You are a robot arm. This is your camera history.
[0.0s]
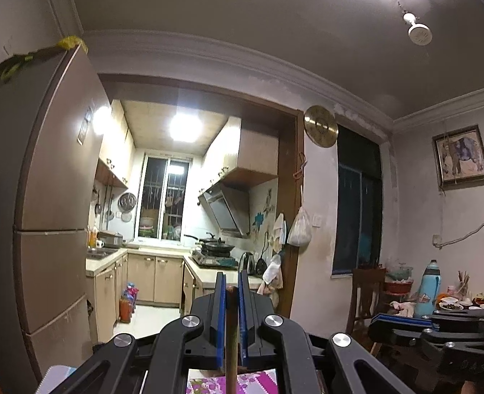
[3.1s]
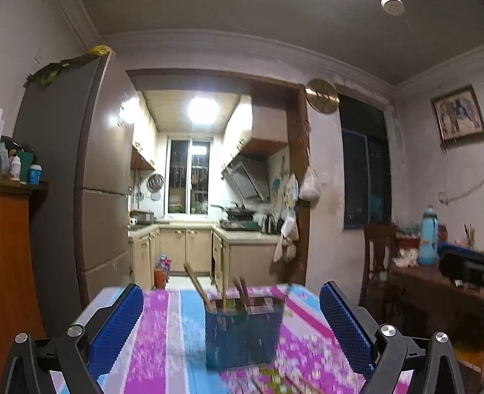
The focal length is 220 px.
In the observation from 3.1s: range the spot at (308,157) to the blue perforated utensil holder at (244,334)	157 cm
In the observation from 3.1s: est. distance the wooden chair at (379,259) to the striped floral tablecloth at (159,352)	208 cm
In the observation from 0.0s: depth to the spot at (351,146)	193 cm
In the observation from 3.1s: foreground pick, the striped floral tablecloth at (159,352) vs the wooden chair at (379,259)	the striped floral tablecloth
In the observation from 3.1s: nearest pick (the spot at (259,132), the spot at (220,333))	the spot at (220,333)
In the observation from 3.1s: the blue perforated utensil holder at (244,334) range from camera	33 cm
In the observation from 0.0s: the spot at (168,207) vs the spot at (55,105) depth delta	294 cm
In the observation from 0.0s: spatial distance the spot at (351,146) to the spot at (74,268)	232 cm
